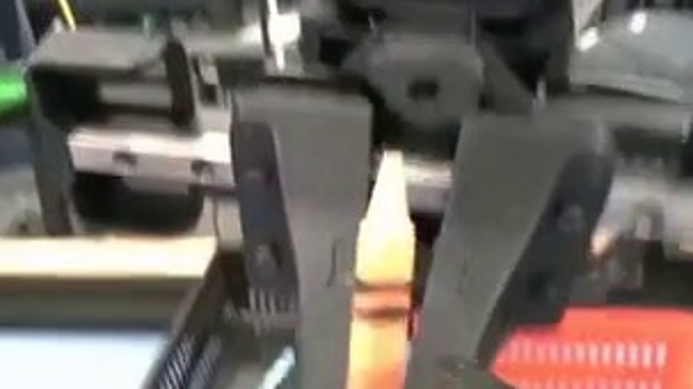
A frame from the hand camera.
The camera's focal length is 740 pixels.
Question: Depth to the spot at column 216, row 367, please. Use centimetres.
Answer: Approximately 45 centimetres.

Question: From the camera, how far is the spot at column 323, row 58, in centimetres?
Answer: Roughly 17 centimetres from the viewpoint.

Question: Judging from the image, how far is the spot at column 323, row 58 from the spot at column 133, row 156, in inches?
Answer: Around 2 inches, point to point.

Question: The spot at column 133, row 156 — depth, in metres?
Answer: 0.18 metres from the camera.

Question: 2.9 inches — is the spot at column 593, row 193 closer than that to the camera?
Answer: Nope

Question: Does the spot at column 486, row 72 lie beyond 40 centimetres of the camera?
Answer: Nope

